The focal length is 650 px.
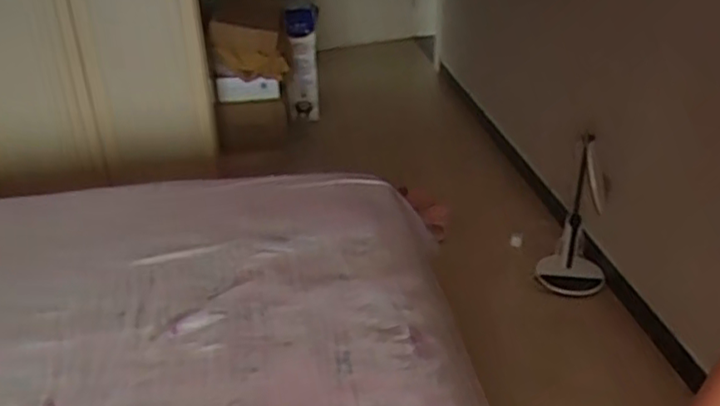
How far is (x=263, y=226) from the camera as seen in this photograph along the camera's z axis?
51.11 inches

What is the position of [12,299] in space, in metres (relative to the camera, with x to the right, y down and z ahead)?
(-0.611, 0.170, 1.141)

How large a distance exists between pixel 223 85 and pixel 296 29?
0.48 m

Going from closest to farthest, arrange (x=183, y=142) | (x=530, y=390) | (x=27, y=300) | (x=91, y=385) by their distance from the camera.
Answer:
(x=91, y=385) → (x=27, y=300) → (x=530, y=390) → (x=183, y=142)

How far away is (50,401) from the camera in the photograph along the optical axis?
37.05 inches

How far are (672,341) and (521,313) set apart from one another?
380 mm

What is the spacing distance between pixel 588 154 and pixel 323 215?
75.2cm

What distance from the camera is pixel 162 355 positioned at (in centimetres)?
101.8

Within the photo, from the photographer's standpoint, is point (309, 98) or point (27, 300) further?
point (309, 98)

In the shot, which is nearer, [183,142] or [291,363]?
[291,363]

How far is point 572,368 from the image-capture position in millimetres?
1628

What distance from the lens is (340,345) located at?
1030 millimetres

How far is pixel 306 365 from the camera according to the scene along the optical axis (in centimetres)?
100.2

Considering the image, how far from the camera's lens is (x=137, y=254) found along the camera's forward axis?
1.27 metres

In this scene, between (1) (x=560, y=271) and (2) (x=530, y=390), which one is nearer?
(2) (x=530, y=390)

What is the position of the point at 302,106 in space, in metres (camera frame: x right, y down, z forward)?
(-0.244, -0.405, 2.742)

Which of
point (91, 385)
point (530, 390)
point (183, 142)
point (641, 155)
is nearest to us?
point (91, 385)

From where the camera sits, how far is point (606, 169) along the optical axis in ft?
5.54

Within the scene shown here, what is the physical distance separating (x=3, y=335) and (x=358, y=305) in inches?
22.89

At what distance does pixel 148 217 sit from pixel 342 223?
1.349 feet

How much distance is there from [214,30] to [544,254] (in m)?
1.19

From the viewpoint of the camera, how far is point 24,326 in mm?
1078

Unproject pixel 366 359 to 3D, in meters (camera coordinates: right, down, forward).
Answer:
(0.010, 0.243, 1.007)
